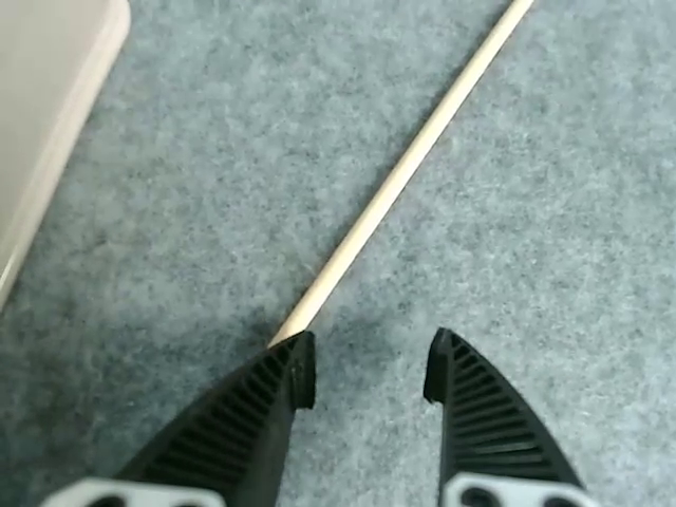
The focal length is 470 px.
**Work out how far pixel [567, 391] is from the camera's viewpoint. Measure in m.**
0.140 m

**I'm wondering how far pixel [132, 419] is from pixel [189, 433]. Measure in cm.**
4.5 cm

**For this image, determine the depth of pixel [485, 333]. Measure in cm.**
14.1 cm

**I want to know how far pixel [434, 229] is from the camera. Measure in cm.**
14.6 cm

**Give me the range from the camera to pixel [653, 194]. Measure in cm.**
15.8 cm

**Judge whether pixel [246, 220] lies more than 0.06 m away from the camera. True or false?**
true

